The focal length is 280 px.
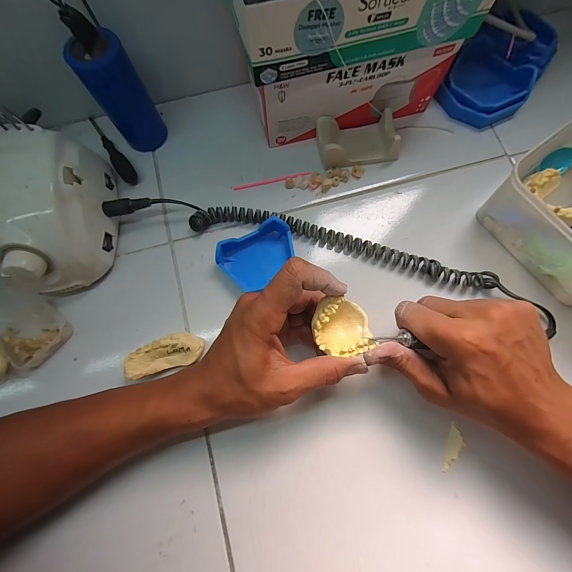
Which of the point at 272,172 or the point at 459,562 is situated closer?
the point at 459,562

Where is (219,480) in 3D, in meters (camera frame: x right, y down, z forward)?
(-0.061, 0.176, 0.251)

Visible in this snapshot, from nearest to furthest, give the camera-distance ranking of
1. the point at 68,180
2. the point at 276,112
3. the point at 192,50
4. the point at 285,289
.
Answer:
the point at 285,289 < the point at 68,180 < the point at 276,112 < the point at 192,50

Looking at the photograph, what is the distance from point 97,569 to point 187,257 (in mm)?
285

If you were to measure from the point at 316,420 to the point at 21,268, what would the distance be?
11.41 inches

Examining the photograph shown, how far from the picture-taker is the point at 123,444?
21.3cm

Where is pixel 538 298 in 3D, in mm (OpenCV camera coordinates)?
(260, 12, 285)

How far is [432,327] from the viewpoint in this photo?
20.9 cm

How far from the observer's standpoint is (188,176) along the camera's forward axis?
35.4 cm

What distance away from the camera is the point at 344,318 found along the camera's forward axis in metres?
0.240

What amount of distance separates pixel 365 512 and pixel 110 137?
1.580ft

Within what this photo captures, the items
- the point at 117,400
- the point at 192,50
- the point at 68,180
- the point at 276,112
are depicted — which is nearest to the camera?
the point at 117,400

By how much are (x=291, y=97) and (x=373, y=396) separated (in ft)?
0.993

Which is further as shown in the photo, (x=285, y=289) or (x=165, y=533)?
(x=165, y=533)

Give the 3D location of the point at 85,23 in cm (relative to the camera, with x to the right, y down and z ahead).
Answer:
(-16.8, -21.9, 23.1)

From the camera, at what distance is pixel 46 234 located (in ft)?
0.790

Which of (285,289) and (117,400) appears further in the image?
(117,400)

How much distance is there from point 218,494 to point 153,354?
0.139 m

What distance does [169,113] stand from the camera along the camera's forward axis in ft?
1.131

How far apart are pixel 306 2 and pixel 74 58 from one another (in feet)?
0.671

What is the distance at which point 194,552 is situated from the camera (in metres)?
0.236

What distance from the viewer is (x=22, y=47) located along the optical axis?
326 millimetres

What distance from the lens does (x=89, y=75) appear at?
252mm
